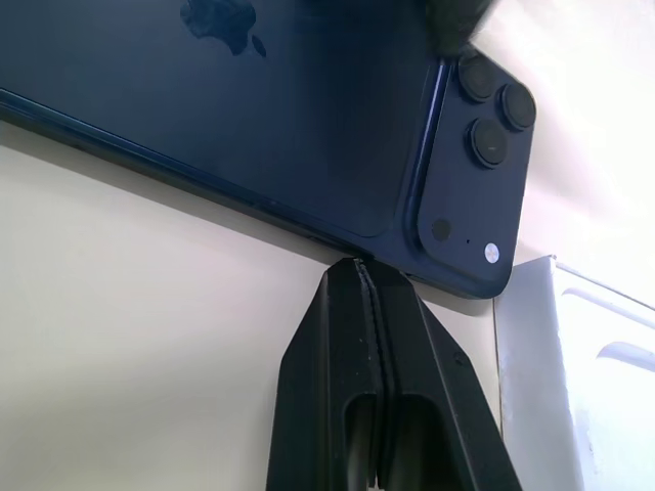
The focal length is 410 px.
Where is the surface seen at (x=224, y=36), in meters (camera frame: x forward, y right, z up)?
(0.087, -0.021, 0.046)

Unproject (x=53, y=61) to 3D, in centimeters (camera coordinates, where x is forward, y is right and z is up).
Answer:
(7.1, -4.8, 3.3)

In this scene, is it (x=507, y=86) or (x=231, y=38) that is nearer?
(x=231, y=38)

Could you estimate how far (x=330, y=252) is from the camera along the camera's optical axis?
0.097m

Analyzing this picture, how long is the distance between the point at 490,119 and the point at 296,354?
0.096 m

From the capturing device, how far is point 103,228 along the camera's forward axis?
79 millimetres

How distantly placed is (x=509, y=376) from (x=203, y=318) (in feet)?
0.290

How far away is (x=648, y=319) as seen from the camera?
0.124 m

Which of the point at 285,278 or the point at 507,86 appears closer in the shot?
the point at 285,278

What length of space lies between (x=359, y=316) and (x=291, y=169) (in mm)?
37

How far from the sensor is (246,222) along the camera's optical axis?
8.9 centimetres

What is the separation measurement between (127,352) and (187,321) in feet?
0.042

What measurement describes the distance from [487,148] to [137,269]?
0.098 meters

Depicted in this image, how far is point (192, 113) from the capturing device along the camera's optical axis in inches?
3.17

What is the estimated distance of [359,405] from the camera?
0.055 metres

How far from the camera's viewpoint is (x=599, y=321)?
0.392 ft

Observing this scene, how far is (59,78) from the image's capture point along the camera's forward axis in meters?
0.071

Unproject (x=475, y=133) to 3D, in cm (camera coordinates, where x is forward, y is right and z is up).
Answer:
(11.6, 4.4, 3.2)

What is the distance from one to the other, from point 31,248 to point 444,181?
94 mm

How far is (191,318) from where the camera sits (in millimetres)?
86
